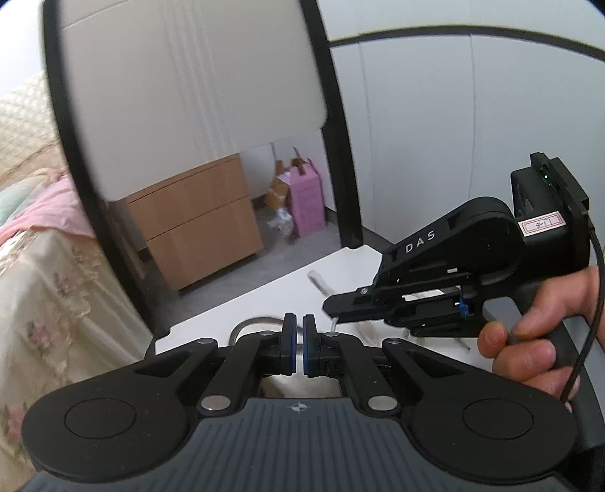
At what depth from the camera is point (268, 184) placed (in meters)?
1.48

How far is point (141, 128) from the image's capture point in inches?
9.96

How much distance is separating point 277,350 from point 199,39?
32.5 cm

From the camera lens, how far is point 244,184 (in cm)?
96.7

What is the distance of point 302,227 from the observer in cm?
121.0

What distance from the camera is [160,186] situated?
0.81 metres

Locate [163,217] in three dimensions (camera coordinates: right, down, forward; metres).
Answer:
(-0.444, -0.117, 0.856)

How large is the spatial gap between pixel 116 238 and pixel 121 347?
11.40 inches

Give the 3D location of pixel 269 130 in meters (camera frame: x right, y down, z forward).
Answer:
(-0.034, -0.148, 0.317)

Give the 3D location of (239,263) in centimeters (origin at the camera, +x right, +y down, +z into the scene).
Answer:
(-23.8, 4.4, 115.1)

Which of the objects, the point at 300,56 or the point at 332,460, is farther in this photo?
the point at 300,56

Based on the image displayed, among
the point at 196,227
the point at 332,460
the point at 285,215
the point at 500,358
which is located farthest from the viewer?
the point at 285,215

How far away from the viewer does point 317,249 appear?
3.788ft

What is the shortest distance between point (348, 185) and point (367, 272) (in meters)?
0.12

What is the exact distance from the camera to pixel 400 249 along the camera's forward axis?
16.7cm

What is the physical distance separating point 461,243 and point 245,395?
130mm

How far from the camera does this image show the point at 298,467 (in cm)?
4.1

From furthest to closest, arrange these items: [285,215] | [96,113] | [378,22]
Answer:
[285,215] > [378,22] > [96,113]

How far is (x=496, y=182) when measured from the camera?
0.50 meters

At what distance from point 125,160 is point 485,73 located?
25.30 inches

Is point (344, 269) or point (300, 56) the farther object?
point (344, 269)

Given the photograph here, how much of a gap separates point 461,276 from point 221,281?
39.99 inches

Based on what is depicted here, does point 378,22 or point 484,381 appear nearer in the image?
point 484,381
